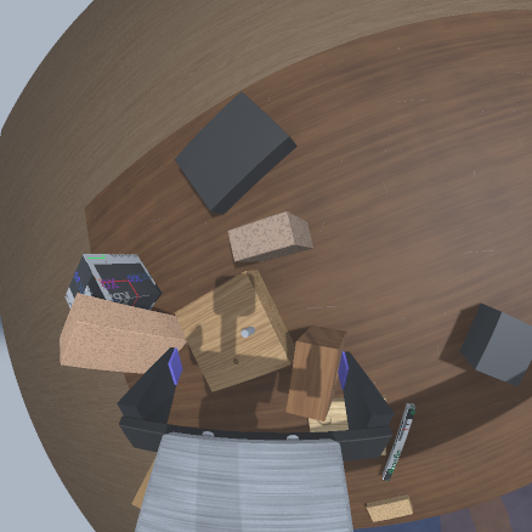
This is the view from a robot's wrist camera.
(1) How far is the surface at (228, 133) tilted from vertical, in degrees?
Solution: About 90 degrees.
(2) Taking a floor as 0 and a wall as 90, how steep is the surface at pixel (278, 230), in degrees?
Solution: About 0 degrees.
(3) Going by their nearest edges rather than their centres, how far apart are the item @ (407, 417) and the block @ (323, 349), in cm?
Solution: About 7.8 centimetres.
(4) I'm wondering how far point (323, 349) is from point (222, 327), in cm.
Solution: About 11.3 centimetres.
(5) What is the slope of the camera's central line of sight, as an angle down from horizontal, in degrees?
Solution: About 68 degrees.
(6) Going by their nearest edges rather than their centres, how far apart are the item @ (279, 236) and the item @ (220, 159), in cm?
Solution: About 4.9 centimetres.
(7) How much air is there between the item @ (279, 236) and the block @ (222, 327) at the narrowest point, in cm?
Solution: About 1.2 centimetres.
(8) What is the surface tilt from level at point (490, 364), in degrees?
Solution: About 0 degrees.
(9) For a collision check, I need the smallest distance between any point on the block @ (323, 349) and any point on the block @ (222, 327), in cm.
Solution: About 0.9 centimetres.
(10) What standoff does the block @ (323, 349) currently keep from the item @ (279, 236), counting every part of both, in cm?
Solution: About 7.5 centimetres.
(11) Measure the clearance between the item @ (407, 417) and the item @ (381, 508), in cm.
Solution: About 4.5 centimetres.
